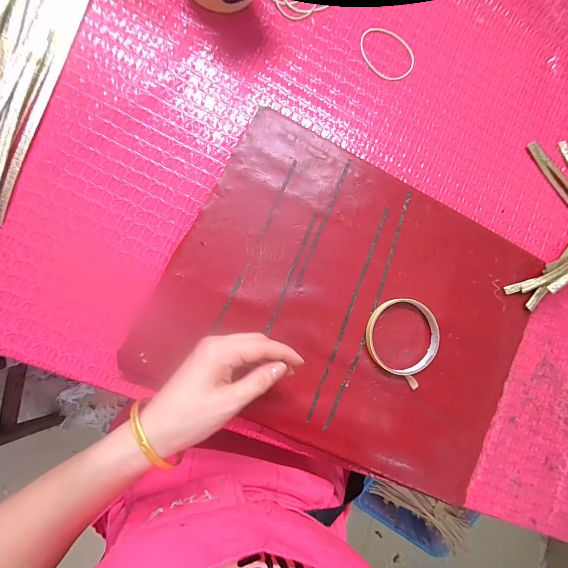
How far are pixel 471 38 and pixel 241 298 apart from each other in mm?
461

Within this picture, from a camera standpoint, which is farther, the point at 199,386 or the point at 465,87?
the point at 465,87

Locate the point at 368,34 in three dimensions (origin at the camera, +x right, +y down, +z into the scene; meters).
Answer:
(0.105, -0.311, 0.353)

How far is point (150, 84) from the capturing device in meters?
0.31

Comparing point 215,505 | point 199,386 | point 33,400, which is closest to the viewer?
point 199,386

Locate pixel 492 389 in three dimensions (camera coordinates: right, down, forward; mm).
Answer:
(243, 123, 330)

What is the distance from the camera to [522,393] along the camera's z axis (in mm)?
358

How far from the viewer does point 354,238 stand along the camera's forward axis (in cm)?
31.3

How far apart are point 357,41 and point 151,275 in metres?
0.37

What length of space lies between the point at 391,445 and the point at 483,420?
0.382 ft

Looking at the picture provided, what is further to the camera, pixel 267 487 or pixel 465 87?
pixel 465 87

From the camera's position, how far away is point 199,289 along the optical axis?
28.6 cm

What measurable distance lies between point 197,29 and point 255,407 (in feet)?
1.39

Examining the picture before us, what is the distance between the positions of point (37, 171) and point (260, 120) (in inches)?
9.18

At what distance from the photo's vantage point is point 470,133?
0.37 m

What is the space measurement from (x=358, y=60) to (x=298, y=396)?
40.5cm

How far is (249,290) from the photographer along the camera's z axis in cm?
29.3

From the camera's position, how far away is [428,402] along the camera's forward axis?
0.32 m

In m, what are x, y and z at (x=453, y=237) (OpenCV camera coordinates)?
(0.201, -0.055, 0.335)

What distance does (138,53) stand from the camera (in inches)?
12.20

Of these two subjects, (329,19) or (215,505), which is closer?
(215,505)

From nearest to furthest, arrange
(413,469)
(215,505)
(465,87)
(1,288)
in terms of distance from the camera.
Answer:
(215,505)
(1,288)
(413,469)
(465,87)

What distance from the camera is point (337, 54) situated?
13.60 inches
